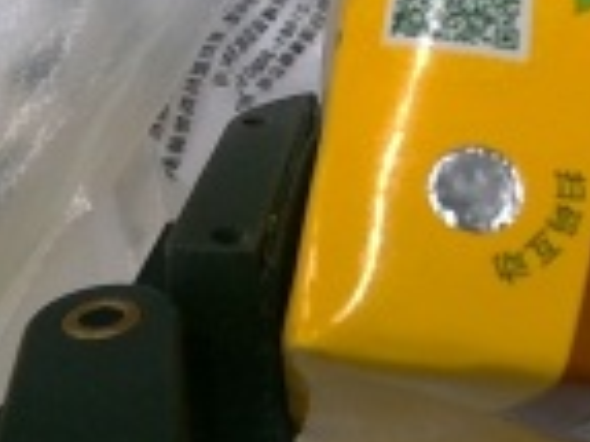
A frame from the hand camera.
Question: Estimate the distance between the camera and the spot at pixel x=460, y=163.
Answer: approx. 6.3 cm

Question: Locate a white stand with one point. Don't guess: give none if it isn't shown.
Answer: none

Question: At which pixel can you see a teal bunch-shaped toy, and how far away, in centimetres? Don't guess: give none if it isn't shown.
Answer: none

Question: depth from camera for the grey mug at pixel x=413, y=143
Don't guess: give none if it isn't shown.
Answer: none

